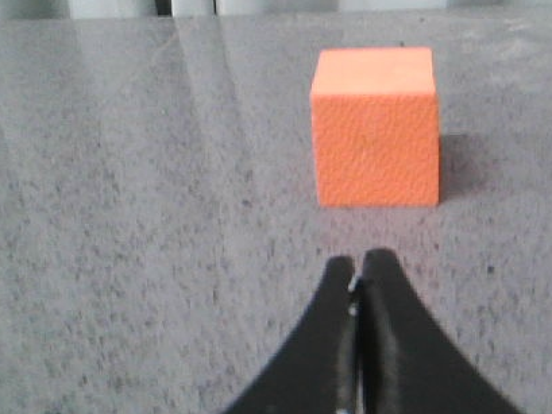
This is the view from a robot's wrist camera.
<question>how far in front of the tool tip is the orange cube, along the approach</question>
<answer>18.9 centimeters along the approach axis.</answer>
